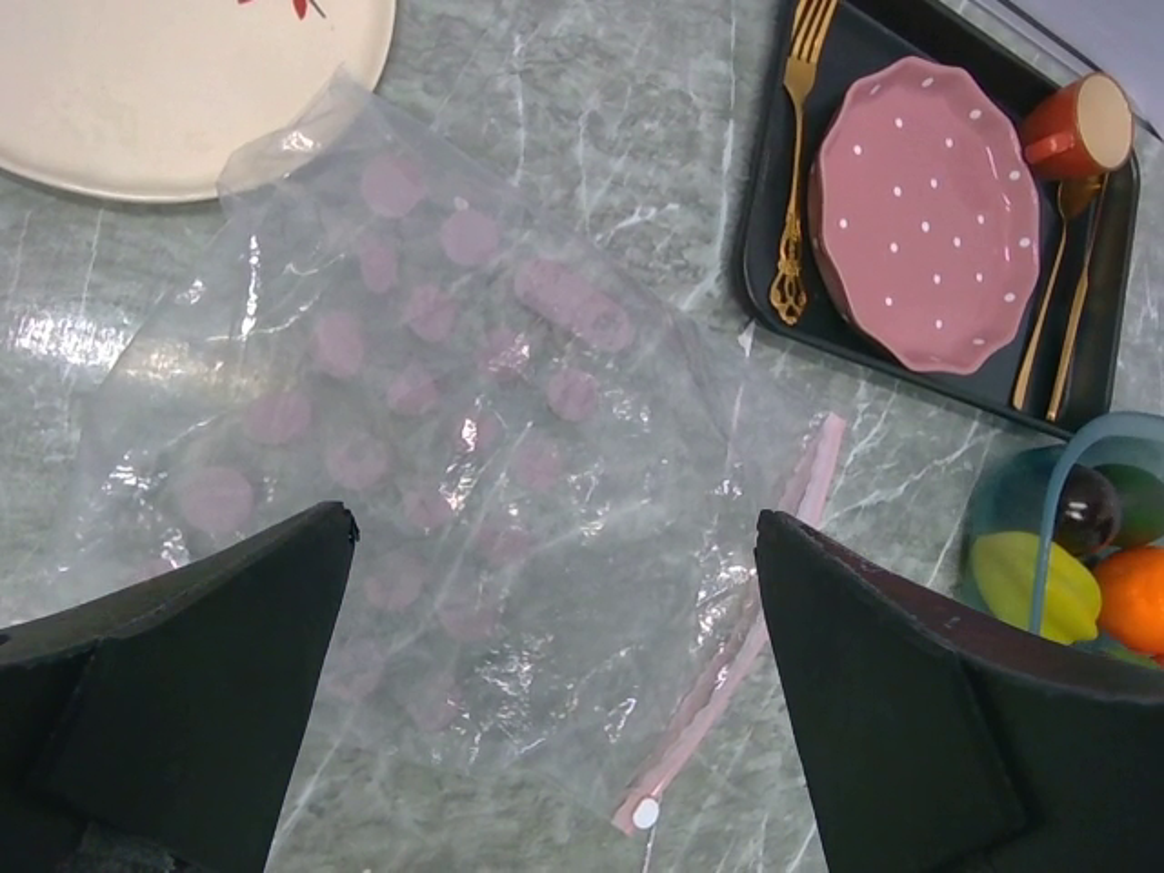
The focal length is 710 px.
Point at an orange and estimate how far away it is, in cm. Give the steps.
Location: (1130, 577)
Endpoints: (1129, 550), (1129, 646)
Apparent size = 646 - 550 = 96 px
Physical size ≈ 6.8 cm
Depth = focal length × physical size / apparent size = 710 × 6.8 / 96 = 50.3 cm
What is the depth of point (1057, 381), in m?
0.517
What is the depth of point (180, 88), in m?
0.283
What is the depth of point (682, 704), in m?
0.391
